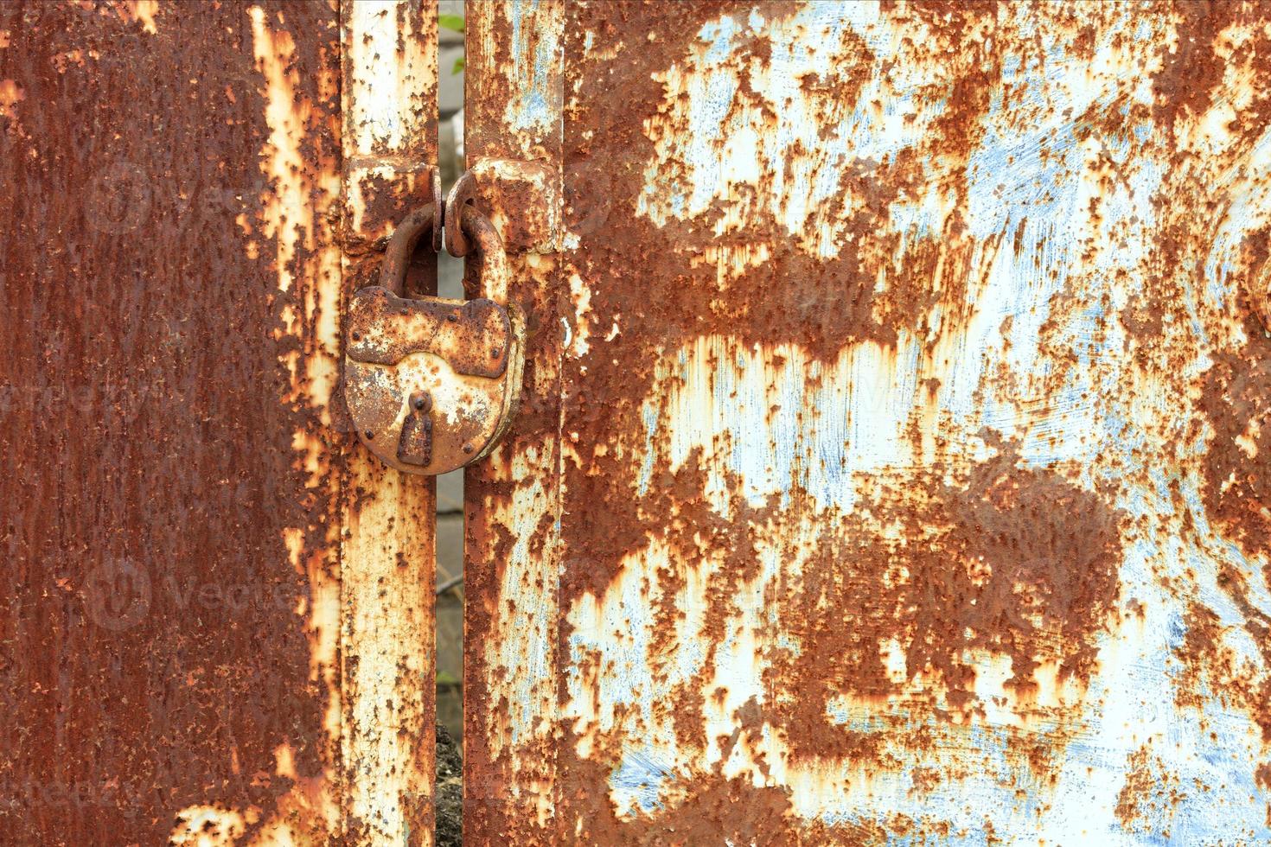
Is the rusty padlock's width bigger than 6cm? yes
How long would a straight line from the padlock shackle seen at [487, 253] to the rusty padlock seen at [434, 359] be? 5.8cm
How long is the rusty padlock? 12.0cm
